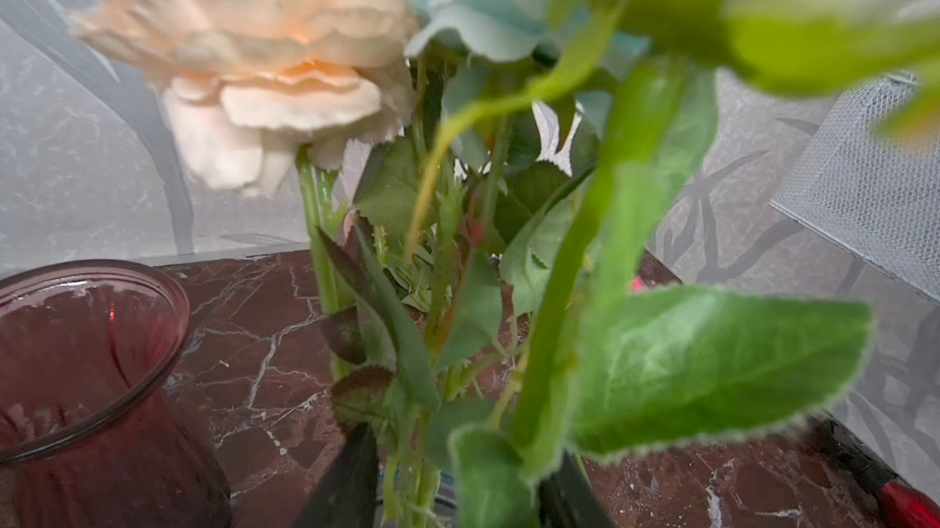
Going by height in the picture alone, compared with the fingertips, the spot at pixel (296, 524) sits lower.
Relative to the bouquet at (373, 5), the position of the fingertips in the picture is lower.
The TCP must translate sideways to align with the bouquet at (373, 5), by 16 mm left.
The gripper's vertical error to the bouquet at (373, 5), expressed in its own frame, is 88 mm up.
